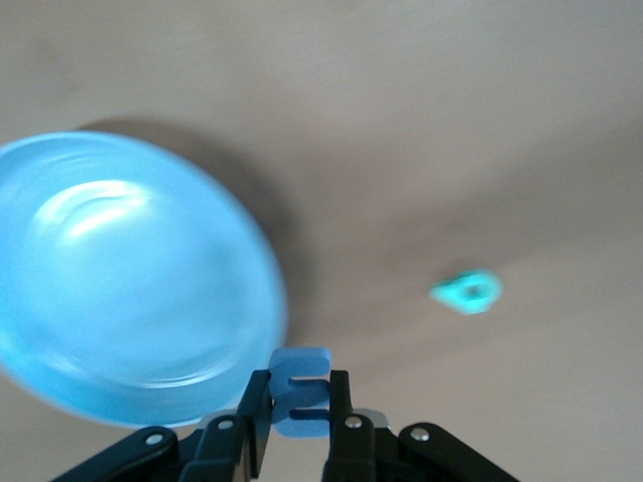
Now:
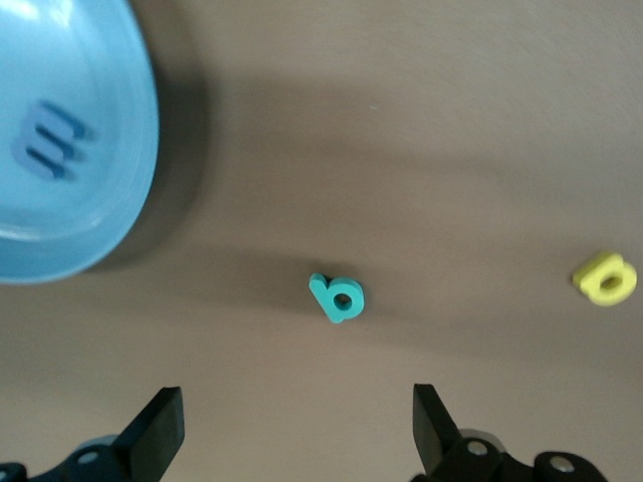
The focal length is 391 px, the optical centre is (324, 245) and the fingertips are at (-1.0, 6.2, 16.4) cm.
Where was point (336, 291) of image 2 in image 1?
[462, 288]
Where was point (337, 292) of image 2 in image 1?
[464, 288]
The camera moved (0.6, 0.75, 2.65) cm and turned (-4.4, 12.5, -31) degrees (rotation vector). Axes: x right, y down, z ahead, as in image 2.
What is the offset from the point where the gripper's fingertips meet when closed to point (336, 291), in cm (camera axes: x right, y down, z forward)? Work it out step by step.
Match in image 1: (462, 288)
Lens distortion: small
Corrected for the turn = (462, 288) rotated by (4.4, -12.5, 31) degrees = (343, 297)
Shift in x = 343 - 336 = 7 px, too small to triangulate
Depth by eye: about 22.0 cm
Right of the camera = (x - centre x) * depth / focal length = (336 - 324) * 22.0 / 391 = 0.7 cm
Down from the camera = (y - centre y) * depth / focal length = (291 - 245) * 22.0 / 391 = 2.6 cm
Offset = (right, down, depth) - fingertips = (0.7, 2.6, 22.0) - (-1.0, 6.2, 16.4) = (1.7, -3.6, 5.6) cm
Is that point where the fingertips would close? no
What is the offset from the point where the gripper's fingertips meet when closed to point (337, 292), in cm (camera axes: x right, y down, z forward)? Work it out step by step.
Match in image 1: (464, 288)
Lens distortion: small
Corrected for the turn = (464, 288) rotated by (4.4, -12.5, 31) degrees = (345, 298)
Shift in x = 345 - 337 = 8 px, too small to triangulate
Depth by eye: about 22.0 cm
Right of the camera = (x - centre x) * depth / focal length = (337 - 324) * 22.0 / 391 = 0.7 cm
Down from the camera = (y - centre y) * depth / focal length = (292 - 245) * 22.0 / 391 = 2.6 cm
Offset = (right, down, depth) - fingertips = (0.7, 2.6, 22.0) - (-1.0, 6.2, 16.4) = (1.7, -3.6, 5.6) cm
Is that point where the fingertips would close? no
